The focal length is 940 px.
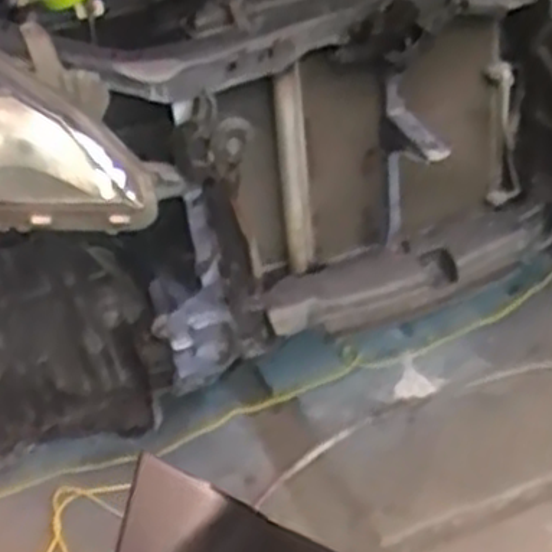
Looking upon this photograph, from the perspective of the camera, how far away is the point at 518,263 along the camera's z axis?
1654 mm

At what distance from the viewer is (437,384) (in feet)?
6.351

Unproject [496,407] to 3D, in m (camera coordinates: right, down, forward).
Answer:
(0.440, 0.262, 1.875)

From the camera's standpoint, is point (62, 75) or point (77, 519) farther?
point (77, 519)

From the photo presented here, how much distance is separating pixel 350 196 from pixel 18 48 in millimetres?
603

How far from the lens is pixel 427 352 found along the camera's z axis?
200.5 cm

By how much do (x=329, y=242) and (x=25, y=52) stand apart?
2.124 ft

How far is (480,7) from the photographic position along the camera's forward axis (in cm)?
142.6

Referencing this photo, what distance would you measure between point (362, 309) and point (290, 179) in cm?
23.5

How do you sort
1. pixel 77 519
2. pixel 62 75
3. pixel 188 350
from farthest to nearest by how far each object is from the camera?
1. pixel 77 519
2. pixel 188 350
3. pixel 62 75

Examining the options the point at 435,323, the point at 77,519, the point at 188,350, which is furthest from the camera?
the point at 435,323

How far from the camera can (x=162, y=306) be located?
1.515 m

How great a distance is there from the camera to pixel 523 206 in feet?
5.588

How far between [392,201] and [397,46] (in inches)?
10.22

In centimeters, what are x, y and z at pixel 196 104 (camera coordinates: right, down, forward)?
(-10.6, -22.8, 126.5)

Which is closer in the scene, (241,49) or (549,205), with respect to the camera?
(241,49)

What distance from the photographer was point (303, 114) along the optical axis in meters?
1.471

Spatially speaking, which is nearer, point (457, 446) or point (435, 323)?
point (457, 446)

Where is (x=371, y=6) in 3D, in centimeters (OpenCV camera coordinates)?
(13.4, -38.0, 135.1)

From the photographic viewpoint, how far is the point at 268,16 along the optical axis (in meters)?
1.423

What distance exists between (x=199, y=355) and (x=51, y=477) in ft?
1.543

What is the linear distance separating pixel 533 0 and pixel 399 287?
47.0 cm

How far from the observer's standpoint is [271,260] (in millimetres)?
1569
